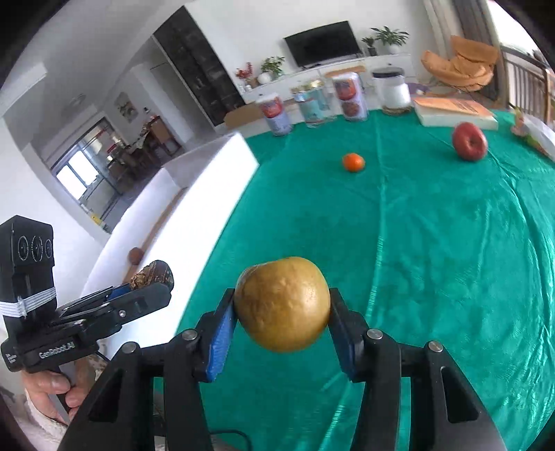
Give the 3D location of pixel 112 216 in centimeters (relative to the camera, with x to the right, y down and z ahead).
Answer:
(-342.3, -47.2, 334.9)

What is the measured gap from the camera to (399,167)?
298mm

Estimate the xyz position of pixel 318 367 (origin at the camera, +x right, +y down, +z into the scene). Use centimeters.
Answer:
(3.8, 12.6, 18.2)

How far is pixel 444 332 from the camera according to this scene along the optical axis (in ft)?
0.476

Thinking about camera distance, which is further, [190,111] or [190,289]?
[190,111]

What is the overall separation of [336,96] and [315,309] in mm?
526

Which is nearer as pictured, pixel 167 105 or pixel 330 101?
pixel 330 101

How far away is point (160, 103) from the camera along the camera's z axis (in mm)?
3147

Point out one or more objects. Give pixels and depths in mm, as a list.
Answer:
- passion fruit [136,255]: 442 mm
- white box [194,194]: 331 mm
- yellow-brown pear [281,305]: 89 mm

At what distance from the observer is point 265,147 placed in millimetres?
547

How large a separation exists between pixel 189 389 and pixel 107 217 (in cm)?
512.3

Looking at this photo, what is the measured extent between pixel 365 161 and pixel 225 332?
356 millimetres

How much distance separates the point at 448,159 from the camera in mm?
261

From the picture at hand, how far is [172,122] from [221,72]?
5.825ft

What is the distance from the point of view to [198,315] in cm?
28.6

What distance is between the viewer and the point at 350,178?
1.083 ft

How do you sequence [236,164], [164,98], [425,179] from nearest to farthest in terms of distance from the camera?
[425,179] < [236,164] < [164,98]

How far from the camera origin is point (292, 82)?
224.4 cm
